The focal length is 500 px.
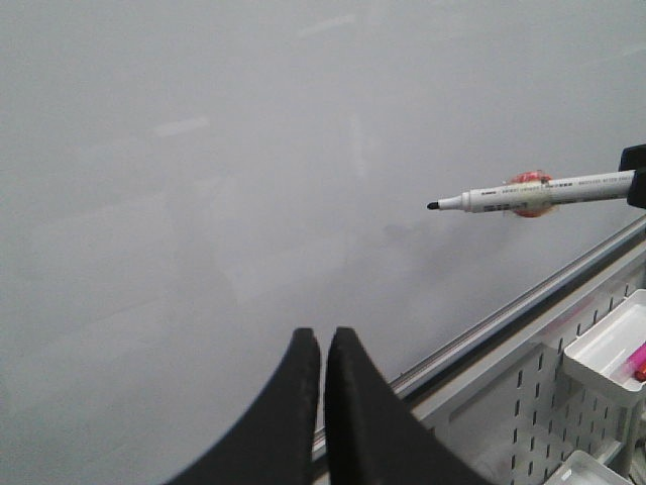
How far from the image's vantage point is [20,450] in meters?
0.230

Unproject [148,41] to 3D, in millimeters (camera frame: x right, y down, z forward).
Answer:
(-75, -77, 215)

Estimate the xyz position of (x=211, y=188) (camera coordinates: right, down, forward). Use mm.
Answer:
(-57, -17, 251)

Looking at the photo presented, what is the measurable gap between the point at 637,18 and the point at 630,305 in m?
0.392

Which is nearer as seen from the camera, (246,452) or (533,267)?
(246,452)

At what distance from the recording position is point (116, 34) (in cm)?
20.7

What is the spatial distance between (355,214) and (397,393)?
16.1cm

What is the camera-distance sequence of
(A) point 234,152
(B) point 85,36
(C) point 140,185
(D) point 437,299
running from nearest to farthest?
(B) point 85,36
(C) point 140,185
(A) point 234,152
(D) point 437,299

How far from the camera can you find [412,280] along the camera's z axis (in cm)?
37.1

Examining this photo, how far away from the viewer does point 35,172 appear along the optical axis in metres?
0.203

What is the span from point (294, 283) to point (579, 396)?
1.831 ft

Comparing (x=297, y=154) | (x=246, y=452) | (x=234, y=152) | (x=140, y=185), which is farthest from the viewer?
(x=297, y=154)

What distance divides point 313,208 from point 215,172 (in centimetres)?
6.8

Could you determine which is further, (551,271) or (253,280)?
(551,271)

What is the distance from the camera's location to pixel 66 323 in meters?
0.226

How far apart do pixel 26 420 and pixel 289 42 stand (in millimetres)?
218

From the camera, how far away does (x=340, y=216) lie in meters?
0.310

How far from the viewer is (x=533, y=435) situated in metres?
0.614

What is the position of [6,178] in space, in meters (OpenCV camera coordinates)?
(-0.124, -0.017, 0.197)

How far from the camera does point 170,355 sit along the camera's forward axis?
10.36 inches

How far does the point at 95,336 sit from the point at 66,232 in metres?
0.054

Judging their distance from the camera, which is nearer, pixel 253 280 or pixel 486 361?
pixel 253 280

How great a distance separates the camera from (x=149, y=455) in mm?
273
